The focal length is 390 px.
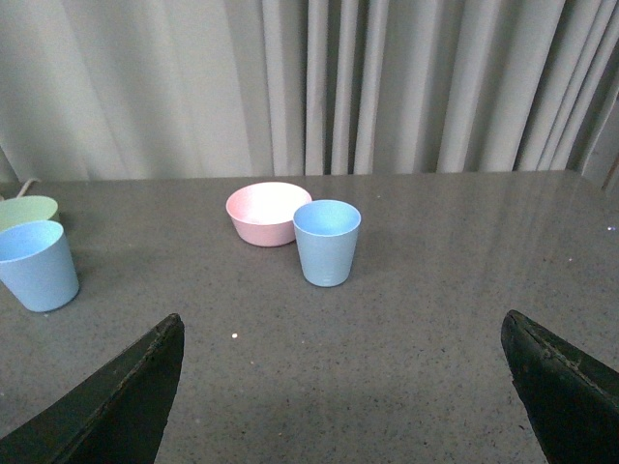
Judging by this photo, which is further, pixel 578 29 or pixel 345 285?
pixel 578 29

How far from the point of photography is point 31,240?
44.7 centimetres

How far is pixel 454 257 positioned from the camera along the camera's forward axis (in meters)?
0.506

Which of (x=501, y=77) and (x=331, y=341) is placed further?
(x=501, y=77)

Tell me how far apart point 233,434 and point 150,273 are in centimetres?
25.3

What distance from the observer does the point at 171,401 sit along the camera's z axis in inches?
3.59

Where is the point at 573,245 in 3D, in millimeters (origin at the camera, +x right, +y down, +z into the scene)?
(363, 12, 526)

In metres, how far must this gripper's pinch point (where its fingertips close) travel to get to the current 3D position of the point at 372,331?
0.315

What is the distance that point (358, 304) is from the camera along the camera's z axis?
0.435 meters

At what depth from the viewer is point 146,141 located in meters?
0.695

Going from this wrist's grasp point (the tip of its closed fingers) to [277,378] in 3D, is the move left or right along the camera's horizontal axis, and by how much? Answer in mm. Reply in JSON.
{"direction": "left", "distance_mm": 38}

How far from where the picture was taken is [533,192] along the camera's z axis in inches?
25.88

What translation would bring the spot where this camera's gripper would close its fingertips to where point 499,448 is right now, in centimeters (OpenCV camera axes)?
(14.1, 14.3, 19.8)

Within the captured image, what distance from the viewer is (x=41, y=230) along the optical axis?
1.475ft

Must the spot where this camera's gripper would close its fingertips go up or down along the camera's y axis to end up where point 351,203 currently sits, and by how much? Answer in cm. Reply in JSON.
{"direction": "up", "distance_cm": 7.7}

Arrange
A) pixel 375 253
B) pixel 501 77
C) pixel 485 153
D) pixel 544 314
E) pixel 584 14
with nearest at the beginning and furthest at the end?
1. pixel 544 314
2. pixel 375 253
3. pixel 584 14
4. pixel 501 77
5. pixel 485 153

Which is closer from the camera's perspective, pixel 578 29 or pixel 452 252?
pixel 452 252

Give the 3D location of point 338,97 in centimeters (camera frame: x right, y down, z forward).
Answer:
(4.8, -23.1, 63.6)

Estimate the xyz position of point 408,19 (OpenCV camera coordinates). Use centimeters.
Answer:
(15.1, -33.2, 58.5)

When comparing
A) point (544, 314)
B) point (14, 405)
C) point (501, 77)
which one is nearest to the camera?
point (14, 405)

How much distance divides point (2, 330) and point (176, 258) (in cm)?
19.7

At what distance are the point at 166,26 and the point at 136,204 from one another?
11.06 inches

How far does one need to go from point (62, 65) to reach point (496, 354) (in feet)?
2.403

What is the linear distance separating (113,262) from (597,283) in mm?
607

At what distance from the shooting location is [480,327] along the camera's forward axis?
0.403 m

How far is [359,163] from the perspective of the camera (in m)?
0.711

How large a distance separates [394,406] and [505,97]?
562 millimetres
